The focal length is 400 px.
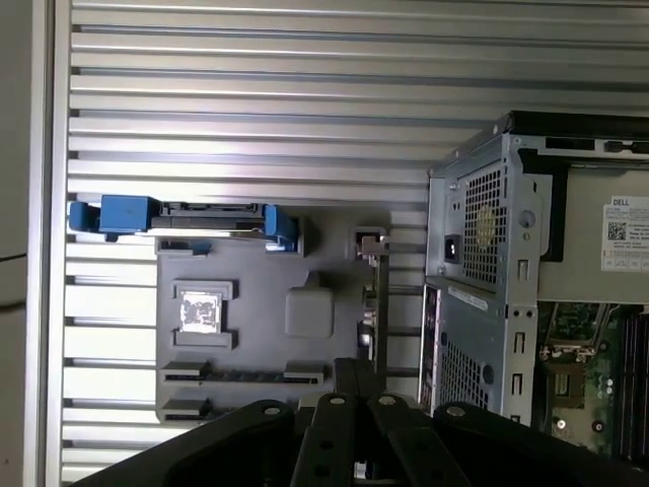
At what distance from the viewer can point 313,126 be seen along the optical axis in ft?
1.239

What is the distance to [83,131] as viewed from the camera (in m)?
0.379

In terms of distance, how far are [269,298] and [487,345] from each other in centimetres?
20.4

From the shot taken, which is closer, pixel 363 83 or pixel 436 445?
pixel 436 445

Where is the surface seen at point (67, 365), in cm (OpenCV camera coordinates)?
(-24.9, 11.4, 38.3)

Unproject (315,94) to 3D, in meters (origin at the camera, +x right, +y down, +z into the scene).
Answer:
(-0.009, -0.144, 0.377)

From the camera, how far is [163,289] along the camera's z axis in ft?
1.219

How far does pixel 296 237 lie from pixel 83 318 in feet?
0.743

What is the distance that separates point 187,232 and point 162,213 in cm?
1.7

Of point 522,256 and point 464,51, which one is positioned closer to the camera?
point 522,256

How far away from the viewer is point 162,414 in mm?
352

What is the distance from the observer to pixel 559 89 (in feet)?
1.227

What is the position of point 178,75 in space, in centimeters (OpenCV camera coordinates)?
(-13.9, -16.3, 37.7)

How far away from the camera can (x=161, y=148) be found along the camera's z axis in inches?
14.91

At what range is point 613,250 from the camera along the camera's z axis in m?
0.223

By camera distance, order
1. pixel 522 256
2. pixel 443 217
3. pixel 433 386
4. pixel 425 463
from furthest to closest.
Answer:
pixel 443 217 → pixel 433 386 → pixel 522 256 → pixel 425 463

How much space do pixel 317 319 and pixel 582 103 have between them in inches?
13.15

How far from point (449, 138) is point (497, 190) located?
138 mm

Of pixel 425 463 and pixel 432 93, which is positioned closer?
pixel 425 463

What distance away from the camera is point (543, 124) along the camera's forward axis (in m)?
0.210

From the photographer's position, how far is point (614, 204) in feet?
0.730

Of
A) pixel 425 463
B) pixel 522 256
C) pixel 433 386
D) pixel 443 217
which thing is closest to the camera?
pixel 425 463

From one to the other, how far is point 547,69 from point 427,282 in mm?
231
